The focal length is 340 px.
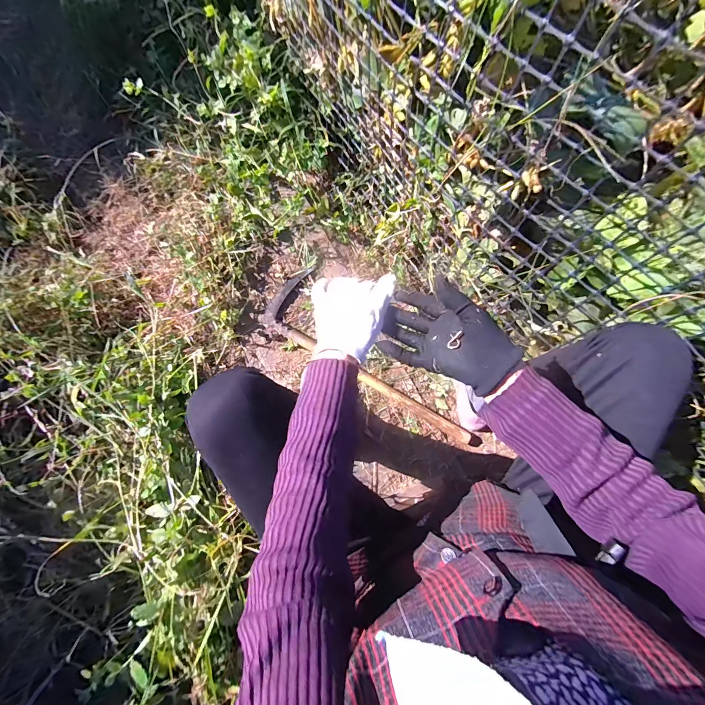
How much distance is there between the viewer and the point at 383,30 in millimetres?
480

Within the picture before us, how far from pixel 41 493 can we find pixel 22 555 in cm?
9.9

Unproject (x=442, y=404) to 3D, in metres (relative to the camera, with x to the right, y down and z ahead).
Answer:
(0.218, 0.126, 0.821)

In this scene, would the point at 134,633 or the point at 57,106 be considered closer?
the point at 134,633

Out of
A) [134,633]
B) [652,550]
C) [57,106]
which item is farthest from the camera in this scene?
[57,106]

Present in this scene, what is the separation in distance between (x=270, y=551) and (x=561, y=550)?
10.73 inches

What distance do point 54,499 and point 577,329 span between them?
3.149 ft

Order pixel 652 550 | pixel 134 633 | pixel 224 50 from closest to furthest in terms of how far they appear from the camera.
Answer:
pixel 652 550 → pixel 134 633 → pixel 224 50

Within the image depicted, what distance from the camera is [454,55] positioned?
424 millimetres

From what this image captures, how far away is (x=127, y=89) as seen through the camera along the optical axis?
31.09 inches

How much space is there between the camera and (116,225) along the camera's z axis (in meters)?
0.927

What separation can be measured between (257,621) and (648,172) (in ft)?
1.772

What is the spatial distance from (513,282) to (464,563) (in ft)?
1.560

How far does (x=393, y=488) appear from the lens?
29.30 inches

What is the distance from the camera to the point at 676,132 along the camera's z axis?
310 millimetres

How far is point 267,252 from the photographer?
914 mm

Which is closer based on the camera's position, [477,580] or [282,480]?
[477,580]

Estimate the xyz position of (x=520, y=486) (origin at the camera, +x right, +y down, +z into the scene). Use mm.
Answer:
(238, 189, 477)

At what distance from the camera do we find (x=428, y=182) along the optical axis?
601 mm

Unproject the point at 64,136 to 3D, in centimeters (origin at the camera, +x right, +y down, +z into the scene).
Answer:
(-82.4, -61.6, 96.4)

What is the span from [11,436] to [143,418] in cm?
25.9

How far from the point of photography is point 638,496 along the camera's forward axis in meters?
0.308
